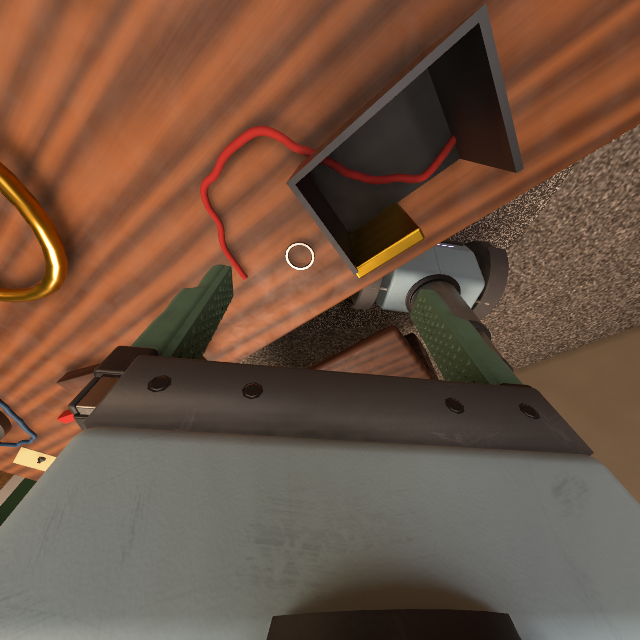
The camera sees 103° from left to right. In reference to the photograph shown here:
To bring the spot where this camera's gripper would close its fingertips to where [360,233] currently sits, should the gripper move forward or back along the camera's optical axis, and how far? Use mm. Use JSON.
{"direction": "forward", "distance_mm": 208}

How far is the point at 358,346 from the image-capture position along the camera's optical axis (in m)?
0.947

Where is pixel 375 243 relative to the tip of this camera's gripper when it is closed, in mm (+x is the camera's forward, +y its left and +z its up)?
(155, -64, 77)

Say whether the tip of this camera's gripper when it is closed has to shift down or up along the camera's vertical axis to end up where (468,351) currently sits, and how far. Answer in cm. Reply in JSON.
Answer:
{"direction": "down", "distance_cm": 3.0}

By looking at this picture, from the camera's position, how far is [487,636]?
30mm

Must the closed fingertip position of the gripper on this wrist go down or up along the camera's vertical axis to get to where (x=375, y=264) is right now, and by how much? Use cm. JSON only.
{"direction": "up", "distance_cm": 4.8}

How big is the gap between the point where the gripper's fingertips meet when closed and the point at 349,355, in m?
0.830

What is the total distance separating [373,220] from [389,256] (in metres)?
0.104

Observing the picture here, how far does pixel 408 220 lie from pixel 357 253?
0.227ft

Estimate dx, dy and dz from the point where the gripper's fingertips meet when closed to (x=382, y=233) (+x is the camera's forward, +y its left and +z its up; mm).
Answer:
(162, -74, 91)

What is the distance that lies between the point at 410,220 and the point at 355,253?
0.242 ft

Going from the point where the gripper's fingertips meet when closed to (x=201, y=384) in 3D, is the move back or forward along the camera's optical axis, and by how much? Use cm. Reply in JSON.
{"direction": "back", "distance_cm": 9.3}

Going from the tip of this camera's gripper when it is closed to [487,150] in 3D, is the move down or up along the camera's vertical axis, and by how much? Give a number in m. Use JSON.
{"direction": "up", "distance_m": 0.155}

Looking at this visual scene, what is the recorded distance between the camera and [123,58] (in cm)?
28.2

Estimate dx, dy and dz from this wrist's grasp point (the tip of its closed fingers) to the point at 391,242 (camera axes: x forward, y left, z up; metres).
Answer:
(0.131, -0.076, 0.070)

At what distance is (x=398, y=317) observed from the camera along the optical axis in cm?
146.4

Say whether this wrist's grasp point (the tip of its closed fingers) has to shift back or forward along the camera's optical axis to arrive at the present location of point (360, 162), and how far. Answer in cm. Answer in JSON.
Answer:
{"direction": "forward", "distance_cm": 18.0}

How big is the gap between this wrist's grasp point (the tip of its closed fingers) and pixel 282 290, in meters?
0.321

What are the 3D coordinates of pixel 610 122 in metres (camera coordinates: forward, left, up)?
(0.306, -0.353, 0.240)

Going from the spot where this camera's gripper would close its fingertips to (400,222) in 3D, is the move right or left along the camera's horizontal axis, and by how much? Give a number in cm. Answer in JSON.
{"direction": "right", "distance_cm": 9.2}
